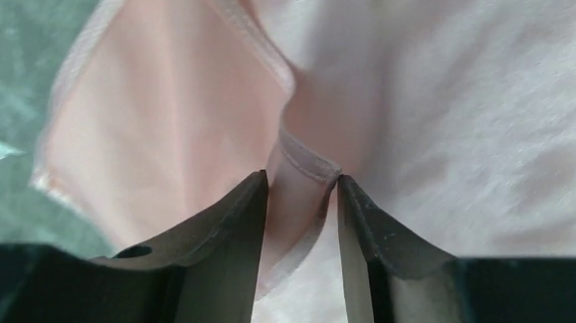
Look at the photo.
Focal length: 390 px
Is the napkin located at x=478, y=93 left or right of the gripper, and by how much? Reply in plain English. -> The sideways correction needed to align the end effector with the napkin located at x=478, y=93 is 6.5 centimetres to the right.
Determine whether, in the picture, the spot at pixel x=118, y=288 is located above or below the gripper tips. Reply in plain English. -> In the picture, the spot at pixel x=118, y=288 is below the gripper tips.
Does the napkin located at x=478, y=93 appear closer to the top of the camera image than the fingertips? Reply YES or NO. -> YES.
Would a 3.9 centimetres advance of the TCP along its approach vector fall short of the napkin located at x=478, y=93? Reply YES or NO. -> NO.
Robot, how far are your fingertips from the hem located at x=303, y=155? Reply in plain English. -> The distance separating the hem located at x=303, y=155 from the fingertips is 1.5 centimetres.
